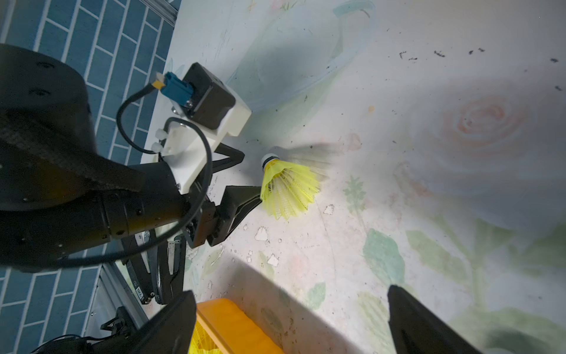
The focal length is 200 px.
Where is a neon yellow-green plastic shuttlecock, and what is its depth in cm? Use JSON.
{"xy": [289, 186], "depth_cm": 24.1}
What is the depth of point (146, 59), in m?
0.58
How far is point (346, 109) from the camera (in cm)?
22.2
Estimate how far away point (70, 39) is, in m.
0.47
